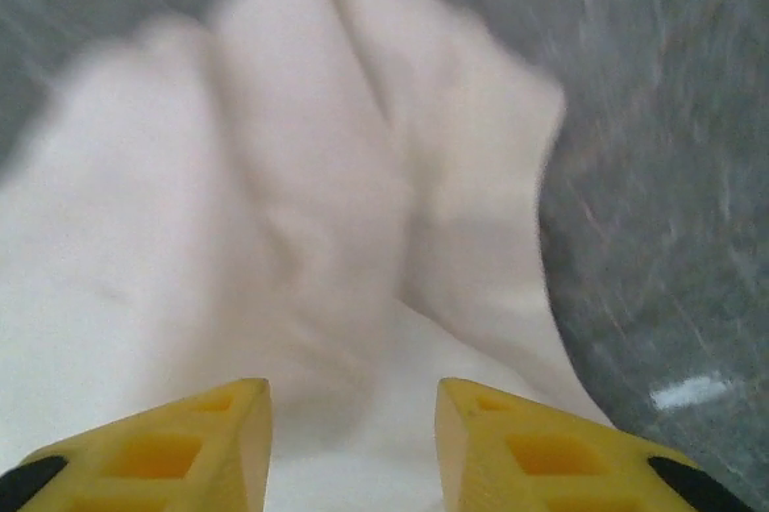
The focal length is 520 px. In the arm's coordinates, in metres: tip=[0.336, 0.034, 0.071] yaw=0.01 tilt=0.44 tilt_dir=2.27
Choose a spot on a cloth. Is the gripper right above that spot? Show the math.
Cloth: pixel (282, 190)
Going straight down, the gripper lands at: (405, 318)
Offset right in the image ≈ -0.024 m
Offset up in the image ≈ 0.036 m
Image right, in the arm's axes = (cos(yaw), sin(yaw)) = (cos(0.01), sin(0.01)) = (1.000, 0.010)
Image up, in the arm's axes = (-sin(yaw), cos(yaw)) = (-0.010, 1.000)
Move = offset right · image right + offset up · image up = -0.024 · (1.000, 0.010) + 0.036 · (-0.010, 1.000) = (-0.024, 0.036) m
Goal = tip + move = (0.336, 0.034) + (-0.024, 0.036) = (0.312, 0.070) m
Distance to move = √((-0.024)² + 0.036²) = 0.043 m
Lined up (within 0.02 m)? 0.043 ≥ 0.02, so no
